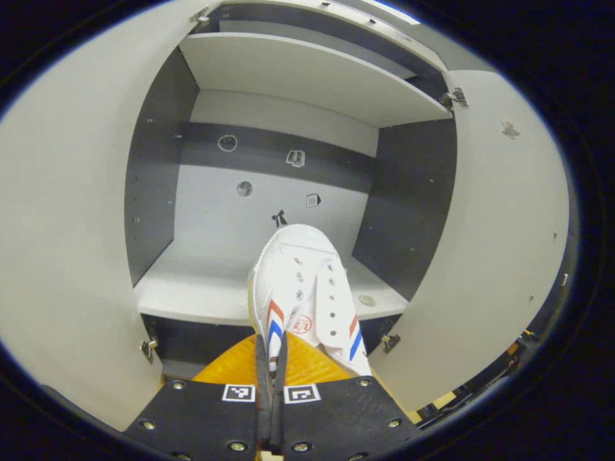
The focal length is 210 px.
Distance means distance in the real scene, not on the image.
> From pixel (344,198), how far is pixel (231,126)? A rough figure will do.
222 millimetres.
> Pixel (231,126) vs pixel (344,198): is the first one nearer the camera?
Yes.
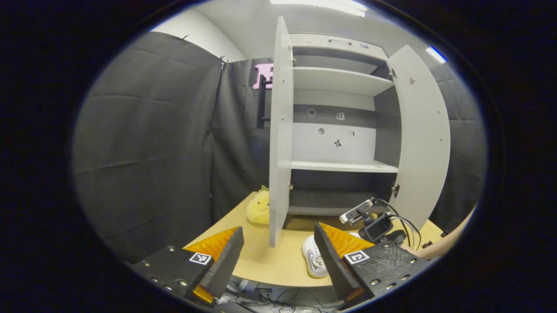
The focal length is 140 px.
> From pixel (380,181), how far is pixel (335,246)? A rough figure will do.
705 millimetres.
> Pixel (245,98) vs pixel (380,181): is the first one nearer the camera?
No.
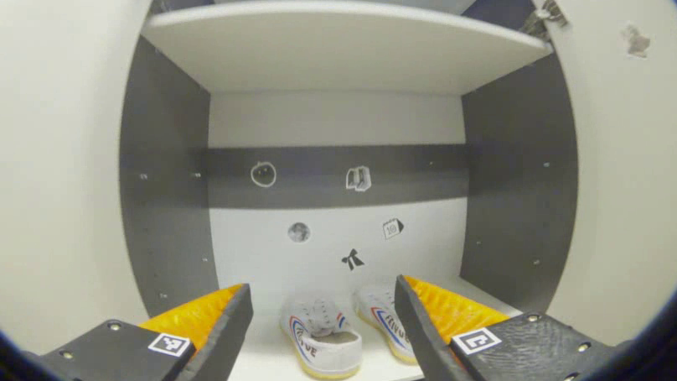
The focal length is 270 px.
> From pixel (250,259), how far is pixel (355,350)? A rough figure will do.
319 millimetres.
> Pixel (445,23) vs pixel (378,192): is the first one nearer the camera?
Yes.
